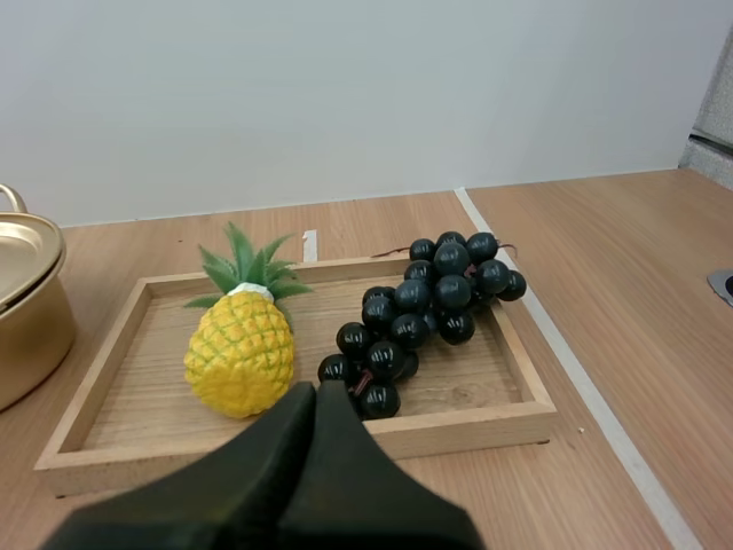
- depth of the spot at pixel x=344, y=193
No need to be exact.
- 19 inches
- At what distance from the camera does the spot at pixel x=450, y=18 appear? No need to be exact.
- 16 inches
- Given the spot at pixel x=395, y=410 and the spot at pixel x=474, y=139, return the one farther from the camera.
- the spot at pixel x=474, y=139
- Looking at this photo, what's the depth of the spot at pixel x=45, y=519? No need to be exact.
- 9 inches
